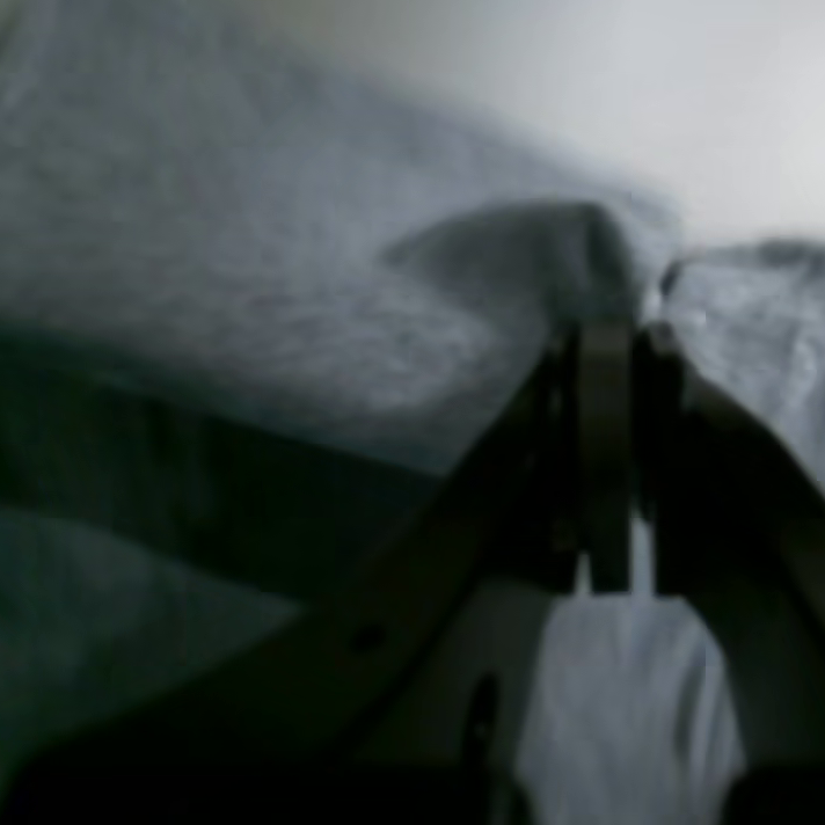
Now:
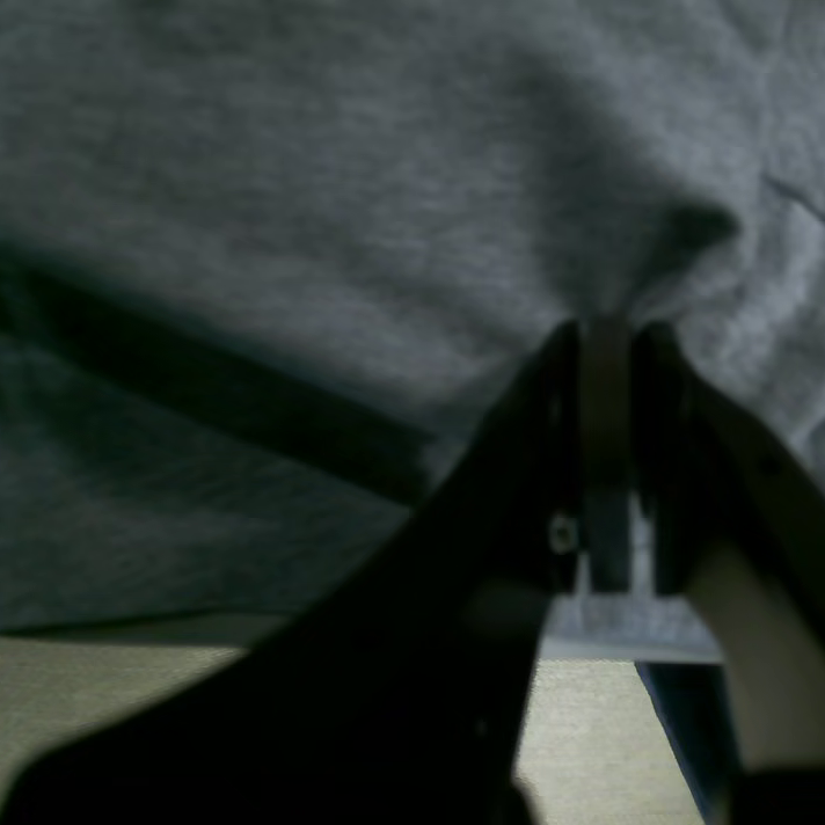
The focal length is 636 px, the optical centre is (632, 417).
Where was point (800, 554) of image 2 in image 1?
on the gripper
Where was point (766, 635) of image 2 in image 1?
on the gripper
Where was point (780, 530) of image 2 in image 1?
on the gripper
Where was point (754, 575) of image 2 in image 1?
on the gripper
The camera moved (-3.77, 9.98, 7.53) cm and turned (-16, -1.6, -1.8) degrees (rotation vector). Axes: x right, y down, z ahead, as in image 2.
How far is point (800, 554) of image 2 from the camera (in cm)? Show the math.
Match in image 1: it moves with the camera, so can't triangulate
Depth by eye ≈ 6.6 cm
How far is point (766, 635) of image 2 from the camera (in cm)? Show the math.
Match in image 1: it moves with the camera, so can't triangulate
Depth by eye ≈ 7.1 cm
